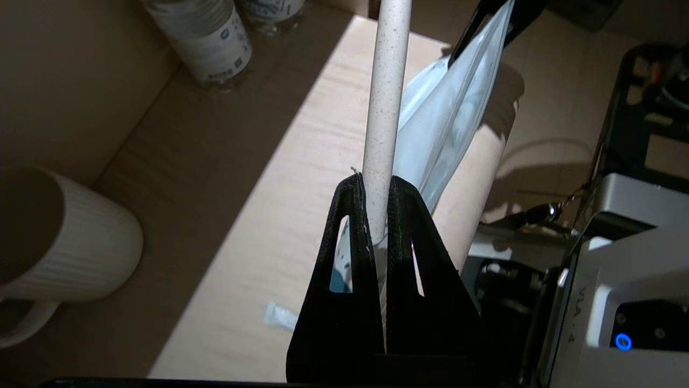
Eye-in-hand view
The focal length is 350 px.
(1) Say which is nearer to the lens: the small white scrap @ [280, 314] or point [177, 168].
Solution: The small white scrap @ [280, 314].
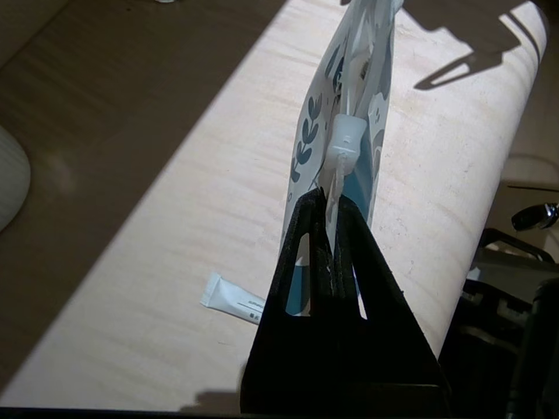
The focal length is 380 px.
(2) Say which is nearer to the lens: point [204, 167] or the small white tube @ [233, 301].
Solution: The small white tube @ [233, 301].
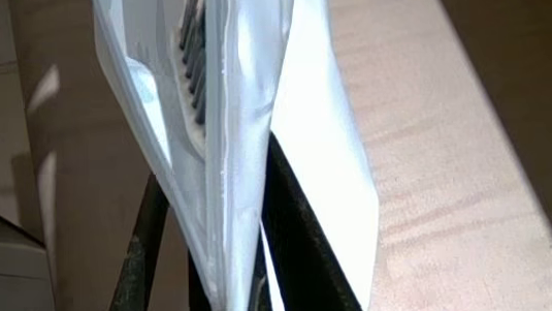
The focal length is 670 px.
(3) Say which is nearer to the lens: point [489, 269] or point [431, 23].
Solution: Point [489, 269].
